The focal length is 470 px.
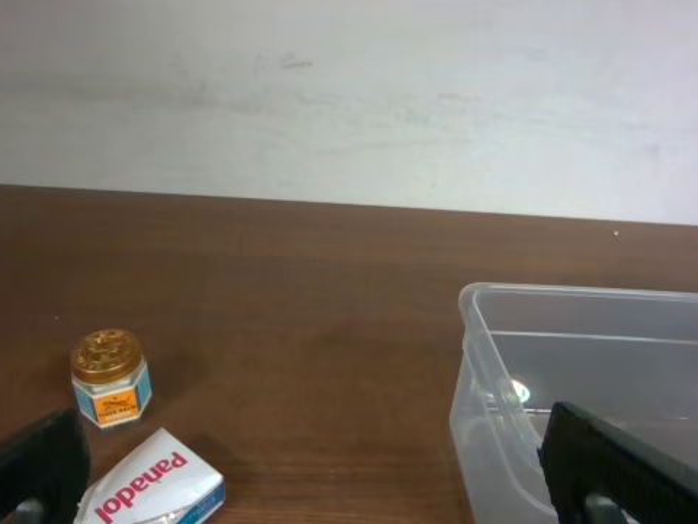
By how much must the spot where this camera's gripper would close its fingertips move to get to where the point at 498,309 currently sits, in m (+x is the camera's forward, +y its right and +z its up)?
(0.189, 0.094, 0.006)

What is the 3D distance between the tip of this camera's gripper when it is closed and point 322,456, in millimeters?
209

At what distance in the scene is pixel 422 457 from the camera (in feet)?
0.97

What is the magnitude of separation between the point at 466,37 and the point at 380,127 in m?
0.14

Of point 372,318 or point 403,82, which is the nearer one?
point 372,318

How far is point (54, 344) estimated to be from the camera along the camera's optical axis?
342mm

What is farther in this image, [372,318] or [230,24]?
[230,24]

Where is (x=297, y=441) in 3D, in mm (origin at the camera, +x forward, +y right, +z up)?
(294, -33, -113)

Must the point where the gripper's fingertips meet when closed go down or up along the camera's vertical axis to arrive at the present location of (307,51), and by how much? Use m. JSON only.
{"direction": "up", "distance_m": 0.277}

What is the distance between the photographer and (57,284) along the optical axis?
409 mm

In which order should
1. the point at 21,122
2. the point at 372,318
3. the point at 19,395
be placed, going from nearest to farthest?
the point at 19,395, the point at 372,318, the point at 21,122

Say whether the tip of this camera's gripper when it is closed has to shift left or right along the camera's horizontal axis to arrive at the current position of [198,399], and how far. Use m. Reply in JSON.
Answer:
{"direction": "left", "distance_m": 0.095}

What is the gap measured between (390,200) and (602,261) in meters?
0.26

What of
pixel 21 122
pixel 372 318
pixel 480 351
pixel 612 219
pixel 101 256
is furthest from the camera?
pixel 612 219

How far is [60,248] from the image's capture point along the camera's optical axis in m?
0.47

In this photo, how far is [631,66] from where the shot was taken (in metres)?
0.57

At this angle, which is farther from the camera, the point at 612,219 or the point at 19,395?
the point at 612,219

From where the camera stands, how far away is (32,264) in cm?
43.3

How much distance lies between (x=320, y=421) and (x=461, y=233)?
0.35 meters

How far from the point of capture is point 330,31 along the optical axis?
20.99 inches

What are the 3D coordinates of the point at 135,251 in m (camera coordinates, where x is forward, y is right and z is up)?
(0.475, -0.220, 0.011)

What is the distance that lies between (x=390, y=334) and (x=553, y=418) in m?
0.31

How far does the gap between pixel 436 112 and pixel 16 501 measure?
0.58 meters

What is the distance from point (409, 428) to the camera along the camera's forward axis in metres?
0.31

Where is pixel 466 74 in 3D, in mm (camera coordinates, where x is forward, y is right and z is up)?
(564, 137, 220)

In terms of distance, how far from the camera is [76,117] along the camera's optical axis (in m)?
0.56

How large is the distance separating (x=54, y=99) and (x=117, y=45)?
0.352ft
